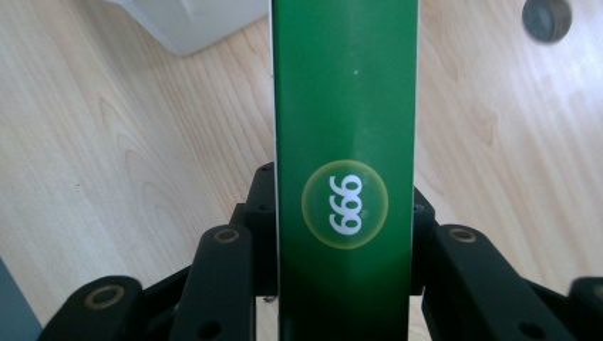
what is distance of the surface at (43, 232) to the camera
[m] 0.246 m
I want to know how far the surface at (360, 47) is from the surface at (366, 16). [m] 0.006 m
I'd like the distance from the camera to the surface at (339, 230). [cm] 6.6 cm
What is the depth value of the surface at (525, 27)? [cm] 28.1 cm
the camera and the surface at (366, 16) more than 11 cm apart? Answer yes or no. no
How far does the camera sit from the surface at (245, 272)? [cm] 6.2 cm
